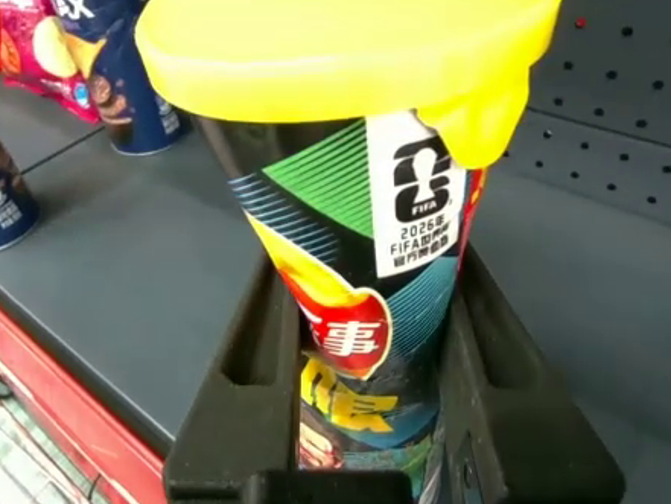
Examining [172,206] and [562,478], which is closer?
[562,478]

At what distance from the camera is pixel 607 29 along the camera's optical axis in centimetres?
28.9

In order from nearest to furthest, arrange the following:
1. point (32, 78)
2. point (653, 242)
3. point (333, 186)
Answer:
1. point (333, 186)
2. point (653, 242)
3. point (32, 78)

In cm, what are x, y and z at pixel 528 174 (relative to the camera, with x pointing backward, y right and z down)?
(-36.8, 14.1, -5.6)

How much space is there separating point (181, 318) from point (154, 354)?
2.6cm

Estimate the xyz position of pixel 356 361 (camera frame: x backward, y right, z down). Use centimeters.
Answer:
(-9.6, 0.4, 2.1)

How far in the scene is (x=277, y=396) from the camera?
80 mm

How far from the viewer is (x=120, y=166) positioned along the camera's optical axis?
40.1 cm

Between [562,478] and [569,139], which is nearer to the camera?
[562,478]

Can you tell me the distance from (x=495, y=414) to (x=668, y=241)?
311mm

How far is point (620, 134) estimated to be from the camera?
12.54 inches

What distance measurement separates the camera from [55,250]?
1.086 feet

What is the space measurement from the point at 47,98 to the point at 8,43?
2.20 inches

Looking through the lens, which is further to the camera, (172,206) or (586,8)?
(172,206)

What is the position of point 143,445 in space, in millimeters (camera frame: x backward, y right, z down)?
(-239, -91, 93)

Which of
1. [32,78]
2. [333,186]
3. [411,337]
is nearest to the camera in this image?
[333,186]

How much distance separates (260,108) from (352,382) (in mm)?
63

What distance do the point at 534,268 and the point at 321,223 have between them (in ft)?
0.888

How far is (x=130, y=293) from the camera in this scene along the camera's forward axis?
30.2cm

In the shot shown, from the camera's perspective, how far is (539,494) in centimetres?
6.6

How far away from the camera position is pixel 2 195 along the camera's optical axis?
0.324 metres

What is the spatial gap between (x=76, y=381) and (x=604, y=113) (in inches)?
13.63

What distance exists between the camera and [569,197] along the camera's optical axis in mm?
357
